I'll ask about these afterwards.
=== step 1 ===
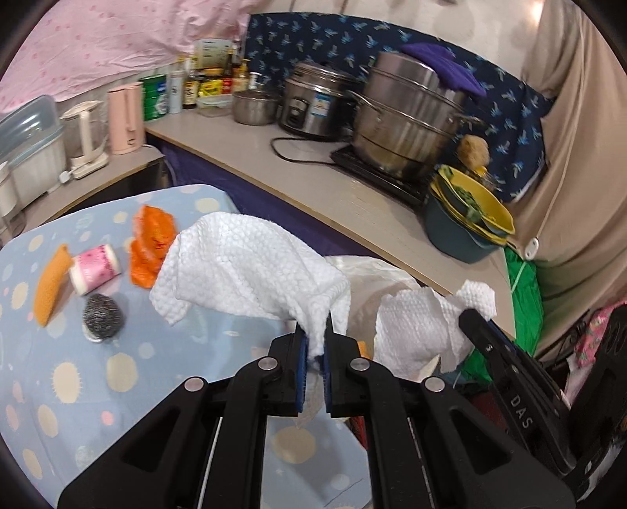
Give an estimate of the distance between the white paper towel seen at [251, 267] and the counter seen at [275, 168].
about 505 mm
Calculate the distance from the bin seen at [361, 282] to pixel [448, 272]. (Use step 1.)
about 197 mm
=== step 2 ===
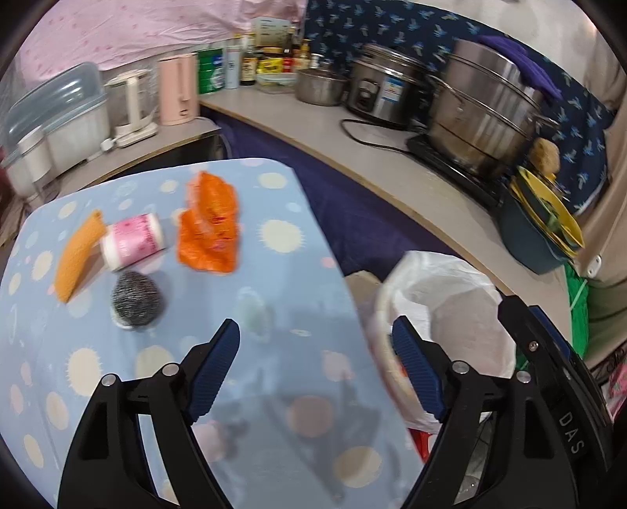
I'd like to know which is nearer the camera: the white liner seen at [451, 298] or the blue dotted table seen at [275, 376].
the blue dotted table
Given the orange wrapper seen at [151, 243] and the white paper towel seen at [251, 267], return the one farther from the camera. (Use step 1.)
the orange wrapper
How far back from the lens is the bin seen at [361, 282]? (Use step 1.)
about 446 mm
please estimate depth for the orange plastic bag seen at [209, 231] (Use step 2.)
about 236 mm
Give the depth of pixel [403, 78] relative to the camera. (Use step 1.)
about 405 mm
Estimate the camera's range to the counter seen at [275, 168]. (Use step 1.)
about 561 mm
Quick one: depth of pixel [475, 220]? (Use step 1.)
about 387 mm
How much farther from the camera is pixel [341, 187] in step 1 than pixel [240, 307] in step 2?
306 mm
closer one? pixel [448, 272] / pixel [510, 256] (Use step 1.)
pixel [448, 272]
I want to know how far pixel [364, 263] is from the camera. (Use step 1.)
about 418 mm
